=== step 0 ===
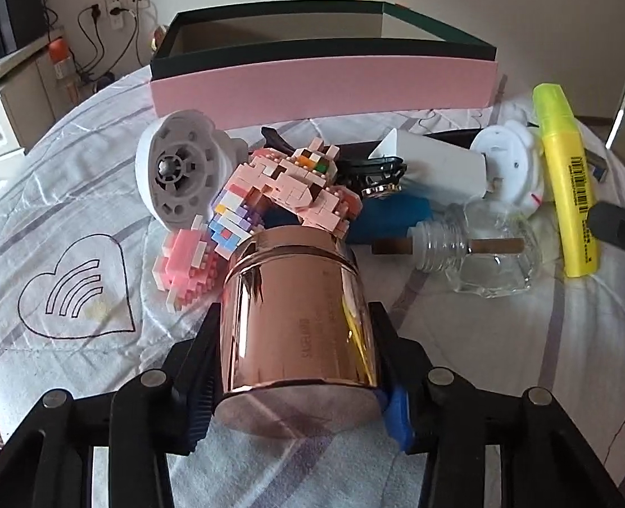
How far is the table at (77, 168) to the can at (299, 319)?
20.3 cm

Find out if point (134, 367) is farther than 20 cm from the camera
no

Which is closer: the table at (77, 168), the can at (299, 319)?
the can

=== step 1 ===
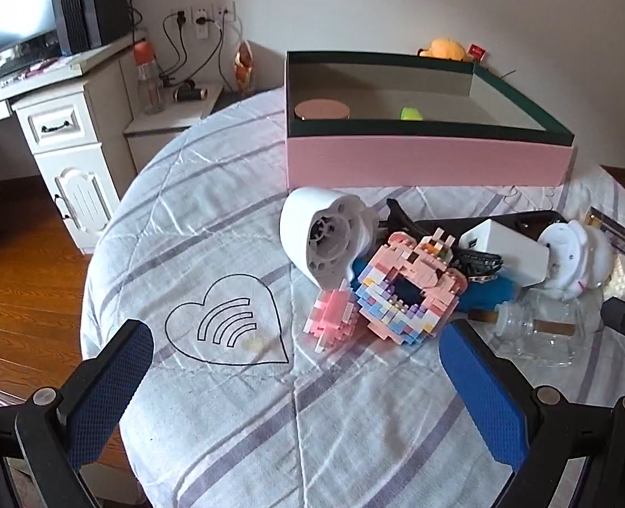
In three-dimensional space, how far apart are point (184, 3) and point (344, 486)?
145.7 cm

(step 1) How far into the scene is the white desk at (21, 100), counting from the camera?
68.9 cm

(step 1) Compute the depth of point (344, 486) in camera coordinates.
12.3 cm

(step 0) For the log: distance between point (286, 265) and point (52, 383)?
10.5 cm

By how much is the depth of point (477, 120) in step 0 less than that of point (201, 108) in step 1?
82.2 cm

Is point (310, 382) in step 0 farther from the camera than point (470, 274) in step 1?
no

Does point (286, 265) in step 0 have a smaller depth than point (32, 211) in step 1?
yes

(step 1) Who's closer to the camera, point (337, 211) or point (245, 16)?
point (337, 211)

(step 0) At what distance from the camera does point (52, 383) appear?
10.0 cm

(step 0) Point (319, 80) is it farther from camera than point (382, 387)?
yes

